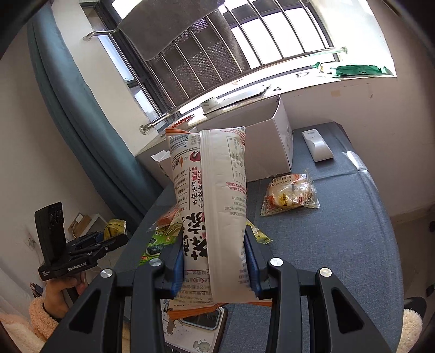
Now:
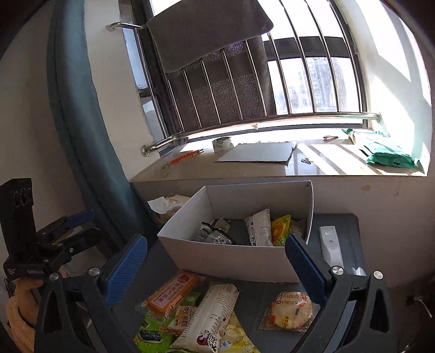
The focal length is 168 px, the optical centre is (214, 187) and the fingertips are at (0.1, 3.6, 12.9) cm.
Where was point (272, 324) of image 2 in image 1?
[272, 206]
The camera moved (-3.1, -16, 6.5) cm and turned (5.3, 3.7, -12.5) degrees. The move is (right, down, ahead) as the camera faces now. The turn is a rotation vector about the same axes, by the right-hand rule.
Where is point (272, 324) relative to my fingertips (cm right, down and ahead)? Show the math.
Match in image 1: (272, 206)
Lens distortion: too large to triangulate
Estimated depth ≈ 20.1 cm
Right of the camera ≈ 9.9 cm
Down from the camera ≈ 23.4 cm
Offset = (right, down, depth) - fingertips = (9.9, 23.4, 20.1) - (0.1, 3.6, 12.9) = (9.8, 19.8, 7.2) cm
If I closed now, would that point be between the fingertips? no
